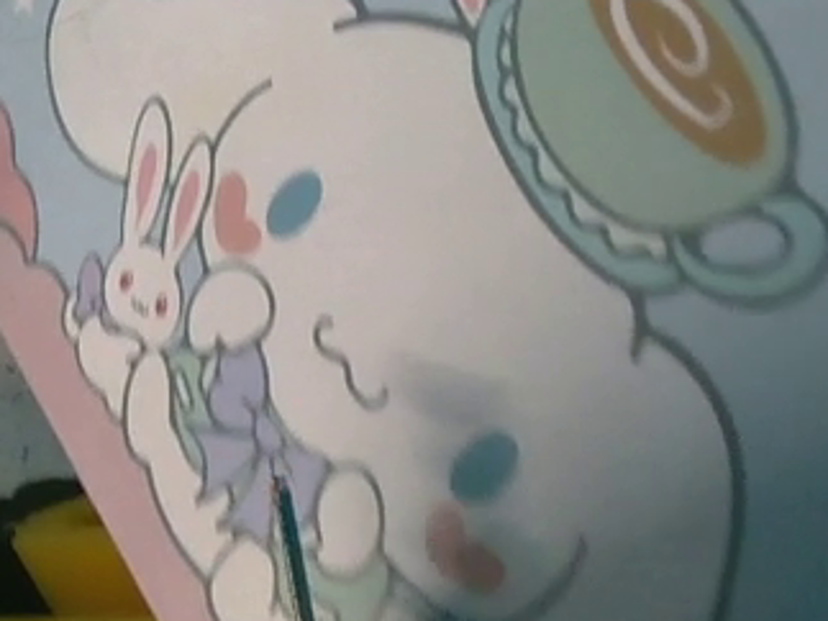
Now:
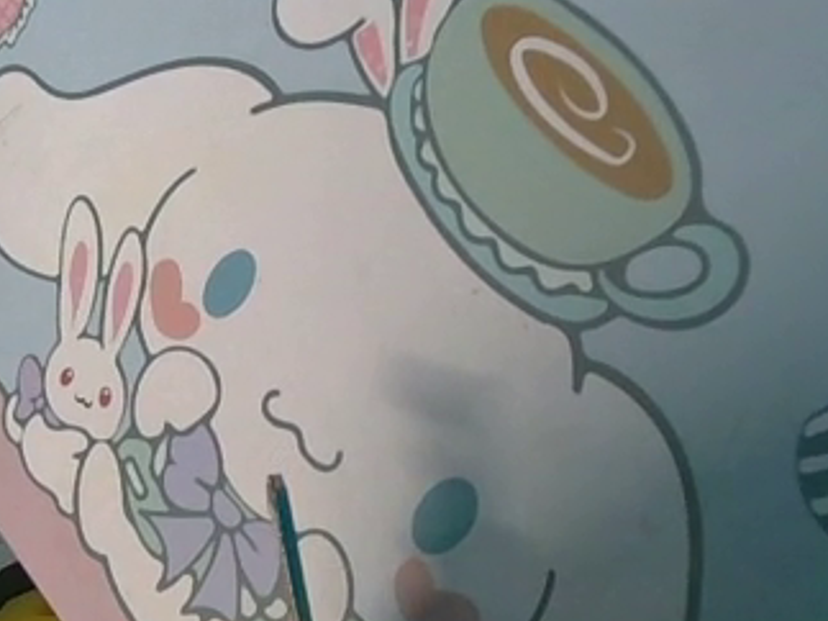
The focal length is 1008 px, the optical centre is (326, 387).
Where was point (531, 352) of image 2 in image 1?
moved
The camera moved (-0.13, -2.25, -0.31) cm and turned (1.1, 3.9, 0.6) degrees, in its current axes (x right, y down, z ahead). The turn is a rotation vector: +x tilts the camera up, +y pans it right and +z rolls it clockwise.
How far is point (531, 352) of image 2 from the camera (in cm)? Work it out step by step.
Match in image 1: it moved, so can't triangulate
Depth by eye ≈ 9.1 cm
